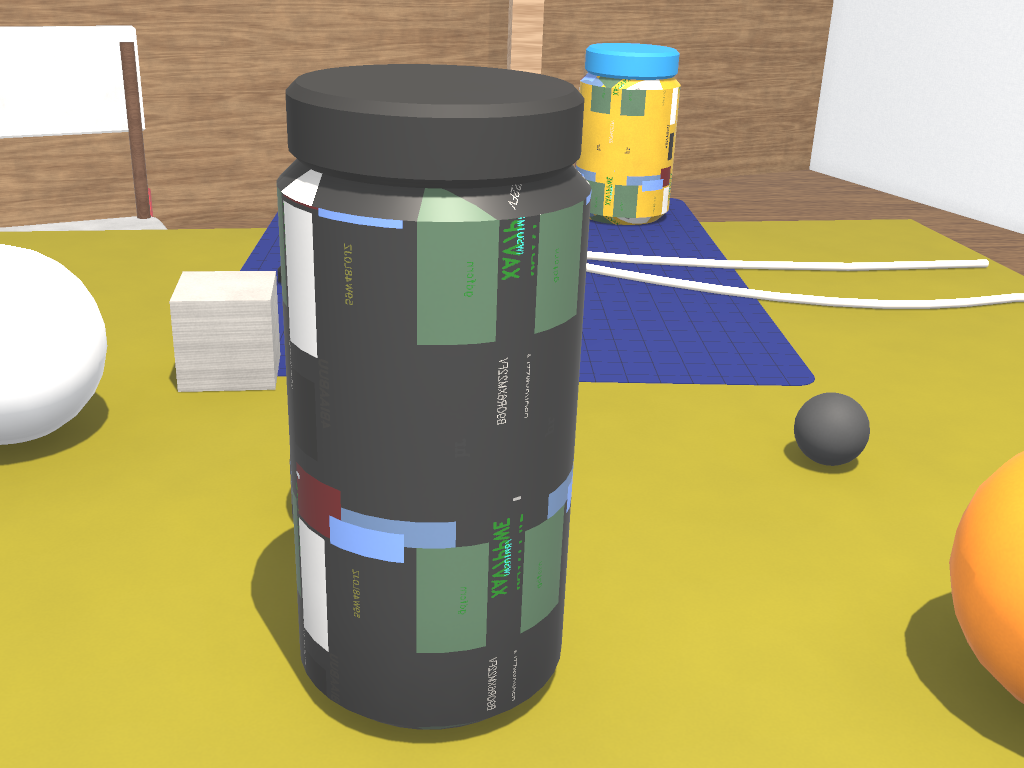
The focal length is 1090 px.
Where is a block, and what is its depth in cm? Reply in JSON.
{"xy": [226, 330], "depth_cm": 40.8}
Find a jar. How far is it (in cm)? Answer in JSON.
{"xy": [629, 130], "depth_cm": 63.7}
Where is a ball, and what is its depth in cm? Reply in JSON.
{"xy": [831, 429], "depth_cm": 36.4}
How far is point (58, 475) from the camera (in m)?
0.352
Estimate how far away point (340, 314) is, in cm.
20.7
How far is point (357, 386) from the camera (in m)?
0.211
